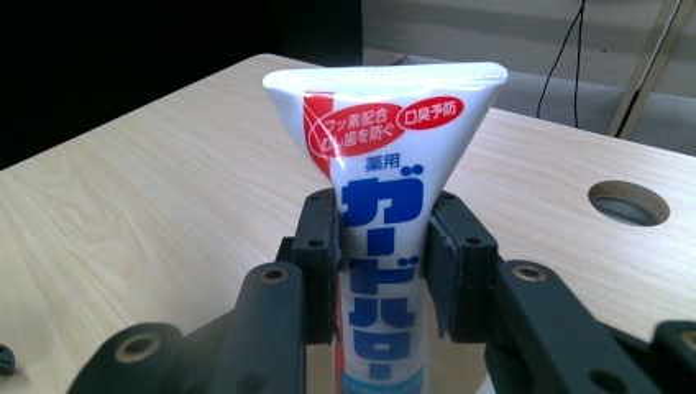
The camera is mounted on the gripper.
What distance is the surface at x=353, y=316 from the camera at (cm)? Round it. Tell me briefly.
It's 9 cm away.
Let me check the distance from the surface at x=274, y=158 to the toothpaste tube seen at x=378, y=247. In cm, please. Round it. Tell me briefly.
29 cm or so.
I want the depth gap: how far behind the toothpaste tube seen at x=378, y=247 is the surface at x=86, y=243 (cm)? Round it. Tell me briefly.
21 cm farther.
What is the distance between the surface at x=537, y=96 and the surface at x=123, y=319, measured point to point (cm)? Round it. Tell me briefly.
It comes to 148 cm.
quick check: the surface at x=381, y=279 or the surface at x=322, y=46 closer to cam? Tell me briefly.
The closer one is the surface at x=381, y=279.
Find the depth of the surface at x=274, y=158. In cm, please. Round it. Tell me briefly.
The surface at x=274, y=158 sits about 36 cm away.
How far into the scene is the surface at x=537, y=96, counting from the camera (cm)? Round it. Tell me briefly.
134 cm, roughly.
